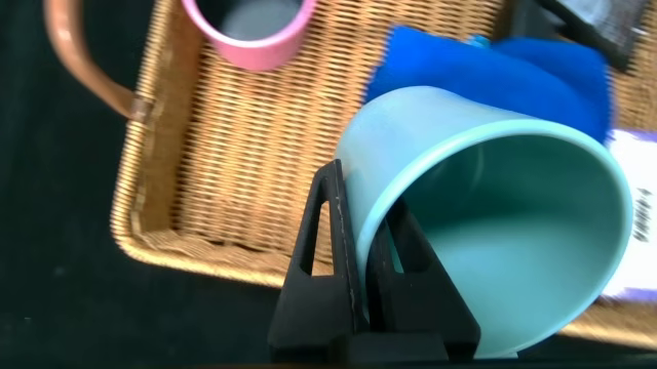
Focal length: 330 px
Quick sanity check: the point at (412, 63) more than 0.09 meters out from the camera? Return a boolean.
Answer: true
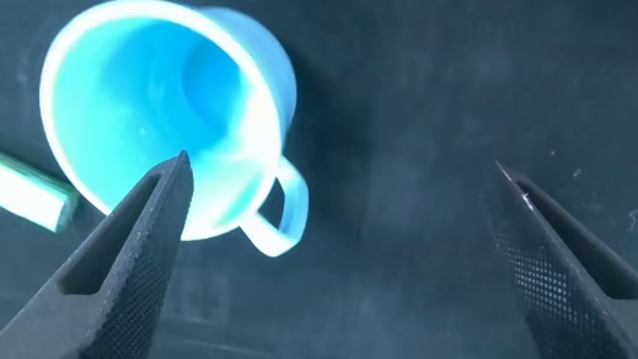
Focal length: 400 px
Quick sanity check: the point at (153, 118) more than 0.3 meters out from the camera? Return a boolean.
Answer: false
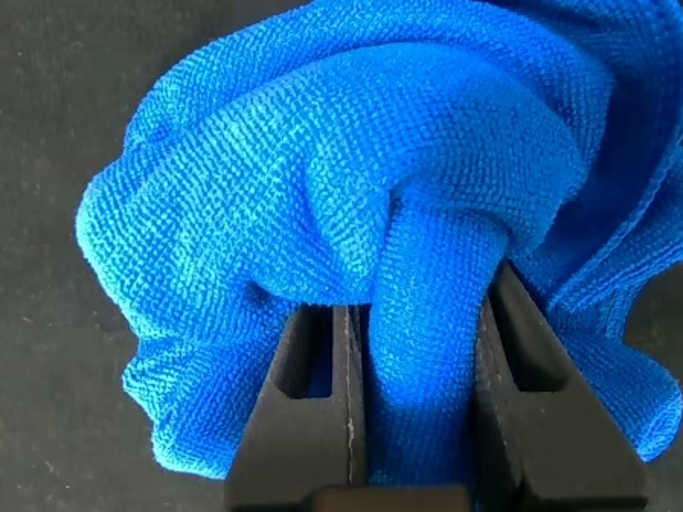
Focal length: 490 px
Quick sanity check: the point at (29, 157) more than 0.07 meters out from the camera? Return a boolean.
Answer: true
